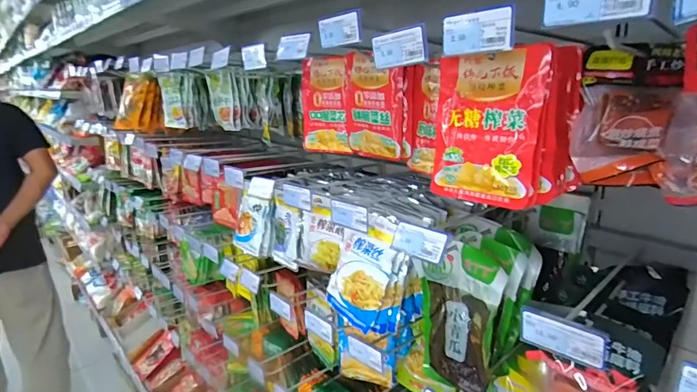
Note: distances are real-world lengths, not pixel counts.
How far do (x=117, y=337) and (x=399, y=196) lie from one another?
217.8 cm

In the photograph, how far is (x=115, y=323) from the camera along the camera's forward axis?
2397 millimetres

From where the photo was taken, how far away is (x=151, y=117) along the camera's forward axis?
56.09 inches

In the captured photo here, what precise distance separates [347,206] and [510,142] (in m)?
0.265

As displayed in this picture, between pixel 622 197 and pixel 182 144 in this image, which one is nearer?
pixel 622 197

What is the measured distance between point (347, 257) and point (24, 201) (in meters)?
1.599

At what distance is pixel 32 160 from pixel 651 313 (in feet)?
6.563

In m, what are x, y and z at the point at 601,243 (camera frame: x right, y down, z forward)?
(0.430, 0.080, 0.694)

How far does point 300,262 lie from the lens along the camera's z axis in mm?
810

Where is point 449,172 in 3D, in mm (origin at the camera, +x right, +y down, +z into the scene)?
(120, -28, 486)

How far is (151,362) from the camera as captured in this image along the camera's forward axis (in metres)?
2.001

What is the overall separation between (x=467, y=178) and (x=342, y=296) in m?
0.318

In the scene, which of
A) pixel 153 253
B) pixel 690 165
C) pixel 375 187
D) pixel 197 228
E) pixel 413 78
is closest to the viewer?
pixel 690 165

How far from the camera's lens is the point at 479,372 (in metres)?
0.572

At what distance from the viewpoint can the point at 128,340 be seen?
222.0cm

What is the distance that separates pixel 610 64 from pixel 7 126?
200.6 centimetres

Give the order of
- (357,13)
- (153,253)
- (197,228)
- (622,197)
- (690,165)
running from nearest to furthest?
(690,165), (357,13), (622,197), (197,228), (153,253)

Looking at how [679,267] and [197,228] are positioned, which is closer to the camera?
[679,267]

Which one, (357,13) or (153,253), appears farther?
(153,253)

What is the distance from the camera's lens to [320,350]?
97.3 centimetres

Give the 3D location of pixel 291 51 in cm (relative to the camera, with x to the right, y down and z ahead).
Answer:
(-8.6, -21.9, 62.0)

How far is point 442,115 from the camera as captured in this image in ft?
1.598

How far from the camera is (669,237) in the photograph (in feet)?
2.061
